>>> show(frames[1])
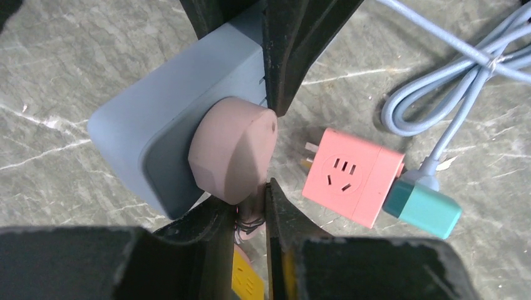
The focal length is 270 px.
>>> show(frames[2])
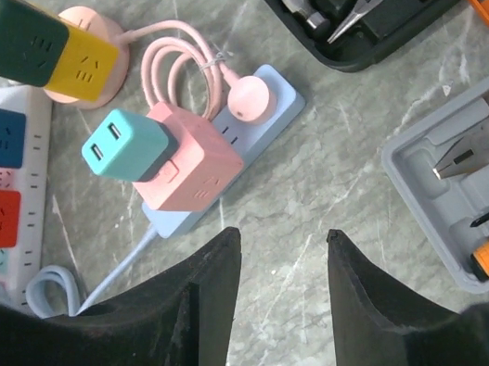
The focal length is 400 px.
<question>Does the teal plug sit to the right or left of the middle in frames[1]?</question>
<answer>right</answer>
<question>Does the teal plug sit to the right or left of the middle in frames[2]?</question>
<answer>left</answer>
